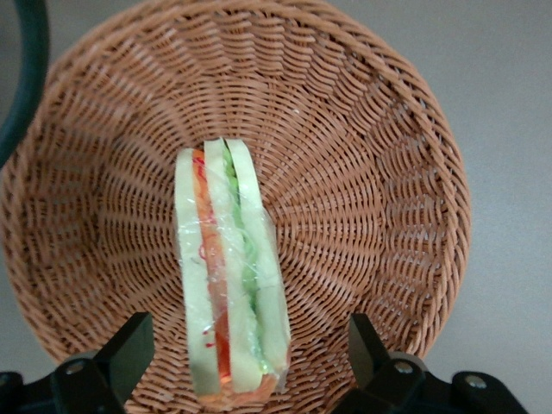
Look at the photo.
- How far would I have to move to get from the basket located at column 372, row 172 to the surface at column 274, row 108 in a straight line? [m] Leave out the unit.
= 0.085
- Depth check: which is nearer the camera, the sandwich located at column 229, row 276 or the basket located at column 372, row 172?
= sandwich
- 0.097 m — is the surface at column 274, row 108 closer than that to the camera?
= nope
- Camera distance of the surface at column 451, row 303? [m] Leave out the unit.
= 0.211
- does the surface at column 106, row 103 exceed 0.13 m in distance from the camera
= yep
